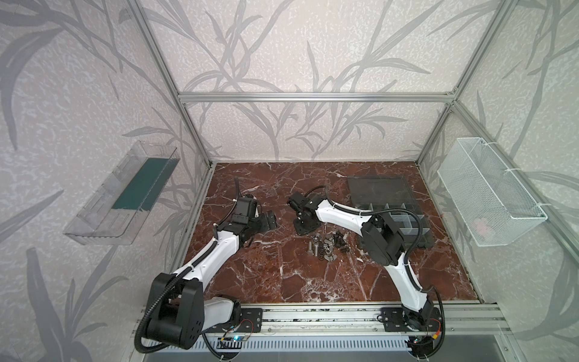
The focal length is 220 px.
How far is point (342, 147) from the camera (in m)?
1.217
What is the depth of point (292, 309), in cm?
78.5
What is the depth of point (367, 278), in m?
0.847
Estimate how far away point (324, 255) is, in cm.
89.4
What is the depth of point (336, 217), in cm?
65.0
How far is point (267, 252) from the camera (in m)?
0.911
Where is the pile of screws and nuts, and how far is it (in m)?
(326, 247), 0.912 m
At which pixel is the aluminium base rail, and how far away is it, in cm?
(312, 317), 77.4 cm
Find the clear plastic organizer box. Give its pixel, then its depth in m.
(374, 193), 1.104 m
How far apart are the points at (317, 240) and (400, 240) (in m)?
0.403
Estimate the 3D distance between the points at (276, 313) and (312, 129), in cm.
81.4
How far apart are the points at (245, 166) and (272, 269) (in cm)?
58.9
